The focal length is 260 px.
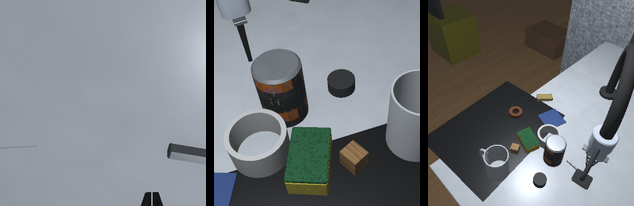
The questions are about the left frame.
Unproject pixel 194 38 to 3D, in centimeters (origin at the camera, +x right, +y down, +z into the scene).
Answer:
(4.3, -3.0, 11.7)

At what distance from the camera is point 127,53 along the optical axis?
12.5 cm

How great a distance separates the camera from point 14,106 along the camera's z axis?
14.6cm

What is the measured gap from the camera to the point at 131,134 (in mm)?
143

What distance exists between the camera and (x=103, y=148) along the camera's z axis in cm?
15.0

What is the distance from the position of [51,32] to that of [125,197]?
10.7 cm

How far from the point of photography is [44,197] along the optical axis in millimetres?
171

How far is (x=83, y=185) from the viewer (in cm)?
16.3

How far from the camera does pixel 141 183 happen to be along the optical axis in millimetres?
157

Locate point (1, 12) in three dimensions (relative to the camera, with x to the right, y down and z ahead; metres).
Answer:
(-0.043, -0.040, 0.127)

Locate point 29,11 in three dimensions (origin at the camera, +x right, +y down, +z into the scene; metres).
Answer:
(-0.031, -0.040, 0.124)

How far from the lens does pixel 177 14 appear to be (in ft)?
0.374

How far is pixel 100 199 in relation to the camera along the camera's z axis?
167 mm
